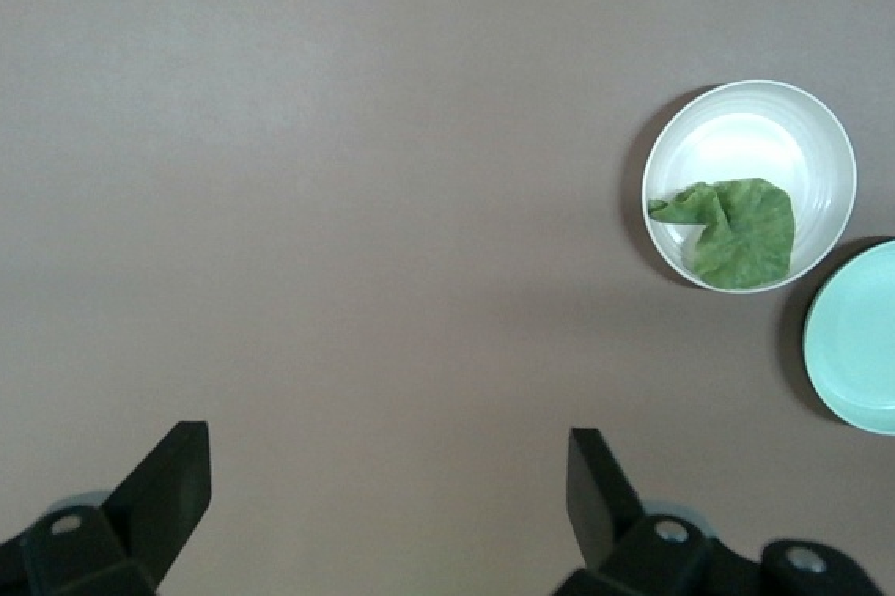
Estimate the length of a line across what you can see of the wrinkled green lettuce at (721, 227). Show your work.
Physical span ≈ 10.0 cm
Edge pixels: (718, 182), (727, 287)
Apparent span = sqrt((727 - 718)^2 + (287 - 182)^2) = 105 px
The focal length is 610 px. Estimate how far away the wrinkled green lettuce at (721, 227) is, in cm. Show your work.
Depth = focal length * physical span / apparent span = 610 * 10.0 / 105 = 58.1 cm
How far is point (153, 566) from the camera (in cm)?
12.3
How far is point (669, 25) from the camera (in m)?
0.562
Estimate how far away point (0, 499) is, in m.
0.630
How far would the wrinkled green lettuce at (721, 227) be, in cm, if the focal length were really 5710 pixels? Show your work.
Depth = focal length * physical span / apparent span = 5710 * 10.0 / 105 = 543.8 cm
